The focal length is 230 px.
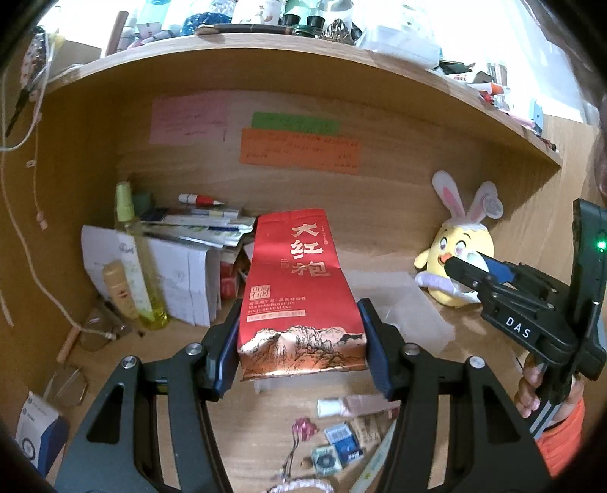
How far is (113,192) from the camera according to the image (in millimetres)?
335

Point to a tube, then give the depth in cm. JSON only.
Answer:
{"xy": [364, 405], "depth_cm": 22.1}

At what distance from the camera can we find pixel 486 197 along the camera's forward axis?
37.4 cm

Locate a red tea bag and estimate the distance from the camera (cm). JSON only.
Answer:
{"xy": [296, 288], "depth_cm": 11.5}

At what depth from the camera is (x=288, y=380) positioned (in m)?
0.258

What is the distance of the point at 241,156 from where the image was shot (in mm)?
370

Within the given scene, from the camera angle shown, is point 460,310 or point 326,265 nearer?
point 326,265

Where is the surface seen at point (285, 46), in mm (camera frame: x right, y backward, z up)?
(-14, -130, 151)

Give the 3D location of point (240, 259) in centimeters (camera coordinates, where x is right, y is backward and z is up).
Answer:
(-10.4, -37.7, -2.5)

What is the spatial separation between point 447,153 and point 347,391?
47.3cm

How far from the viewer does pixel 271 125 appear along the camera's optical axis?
0.351 metres

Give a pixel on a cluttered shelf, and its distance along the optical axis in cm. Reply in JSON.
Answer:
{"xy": [304, 49], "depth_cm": 13.2}

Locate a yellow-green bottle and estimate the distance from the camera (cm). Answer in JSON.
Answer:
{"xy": [137, 273], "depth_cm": 24.4}

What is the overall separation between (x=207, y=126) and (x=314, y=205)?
24.2cm

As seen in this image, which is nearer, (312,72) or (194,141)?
(312,72)

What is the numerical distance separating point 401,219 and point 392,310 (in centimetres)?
18.8

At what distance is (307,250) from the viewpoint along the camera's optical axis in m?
0.149

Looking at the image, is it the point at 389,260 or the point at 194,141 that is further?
the point at 389,260

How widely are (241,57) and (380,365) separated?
240mm

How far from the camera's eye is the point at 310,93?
31.7 centimetres

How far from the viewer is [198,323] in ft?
1.034
